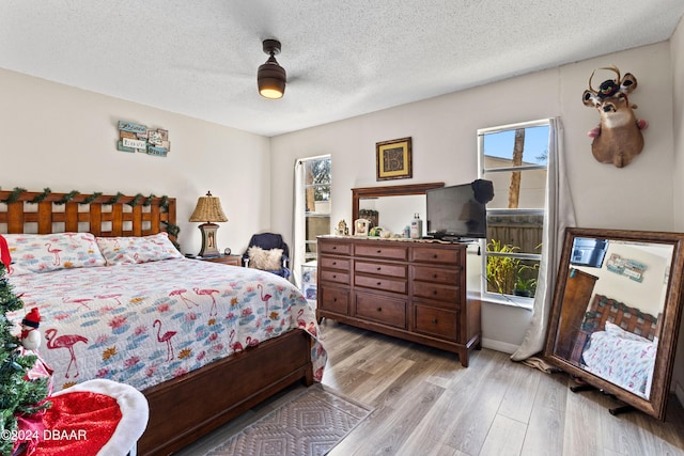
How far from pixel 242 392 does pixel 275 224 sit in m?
3.21

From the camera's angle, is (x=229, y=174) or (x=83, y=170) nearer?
(x=83, y=170)

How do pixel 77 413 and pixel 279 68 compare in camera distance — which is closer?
pixel 77 413

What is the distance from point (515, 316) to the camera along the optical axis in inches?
111

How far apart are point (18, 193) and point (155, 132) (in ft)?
4.49

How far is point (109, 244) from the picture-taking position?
2.94 metres

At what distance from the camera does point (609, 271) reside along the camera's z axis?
228 cm

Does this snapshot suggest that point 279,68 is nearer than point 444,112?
Yes

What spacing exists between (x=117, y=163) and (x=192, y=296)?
2.49 meters

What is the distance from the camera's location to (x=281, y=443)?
5.67 ft

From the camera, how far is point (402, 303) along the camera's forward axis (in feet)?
9.70

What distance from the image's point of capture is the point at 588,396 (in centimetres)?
215

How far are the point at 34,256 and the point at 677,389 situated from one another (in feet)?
15.6

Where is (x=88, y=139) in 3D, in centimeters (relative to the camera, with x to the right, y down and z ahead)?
(-256, -89, 316)

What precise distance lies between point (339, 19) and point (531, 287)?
8.92 feet

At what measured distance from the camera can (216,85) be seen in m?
3.04

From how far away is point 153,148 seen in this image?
362 centimetres

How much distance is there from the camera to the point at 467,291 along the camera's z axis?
2.65m

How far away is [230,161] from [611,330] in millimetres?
4425

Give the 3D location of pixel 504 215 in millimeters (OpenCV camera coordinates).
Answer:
(1551, -122, 2986)

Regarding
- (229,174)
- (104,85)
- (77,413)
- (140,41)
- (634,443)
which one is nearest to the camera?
(77,413)

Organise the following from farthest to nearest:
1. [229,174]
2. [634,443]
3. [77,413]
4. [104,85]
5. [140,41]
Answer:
1. [229,174]
2. [104,85]
3. [140,41]
4. [634,443]
5. [77,413]

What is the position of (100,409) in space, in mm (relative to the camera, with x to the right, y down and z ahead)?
(-625, 471, 814)
